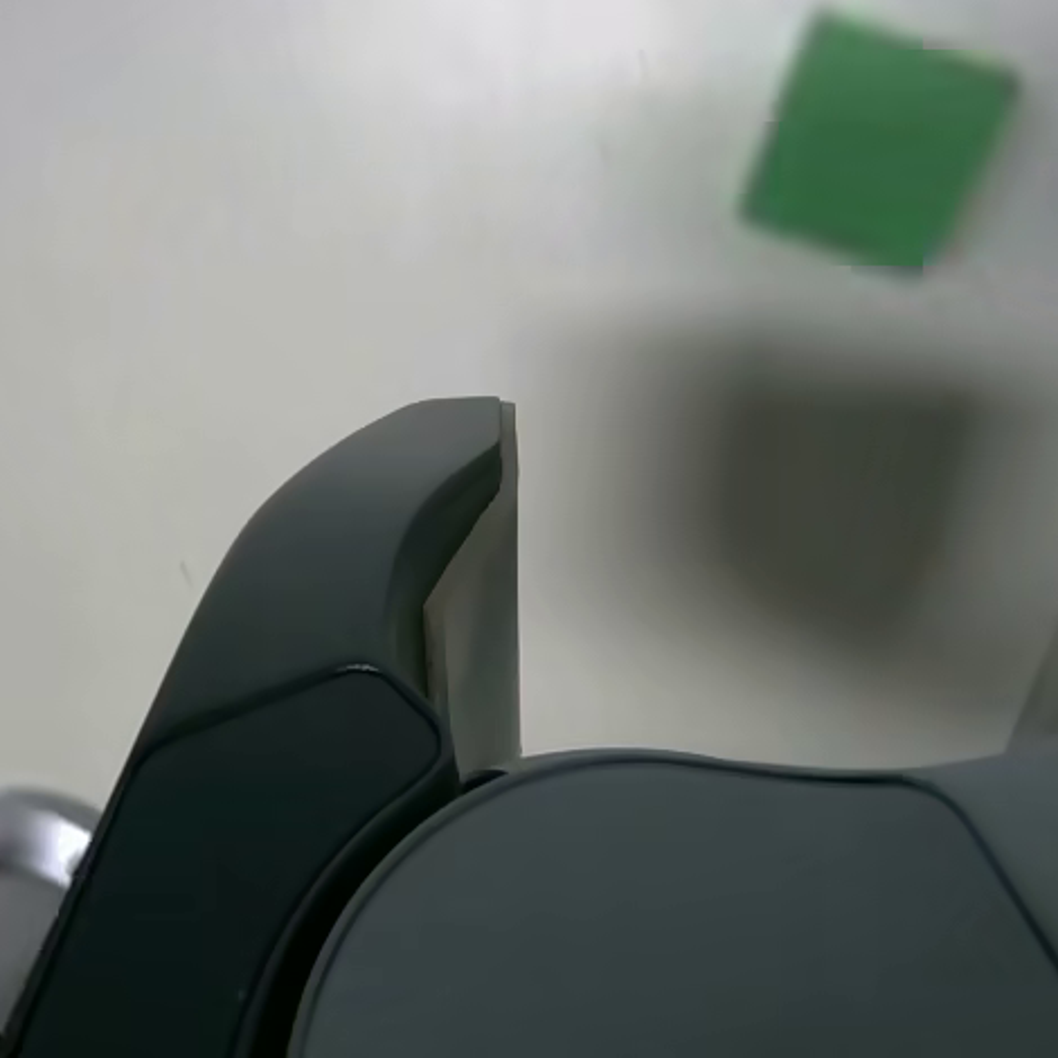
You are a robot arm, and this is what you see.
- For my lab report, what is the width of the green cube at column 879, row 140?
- Maybe 0.050 m.
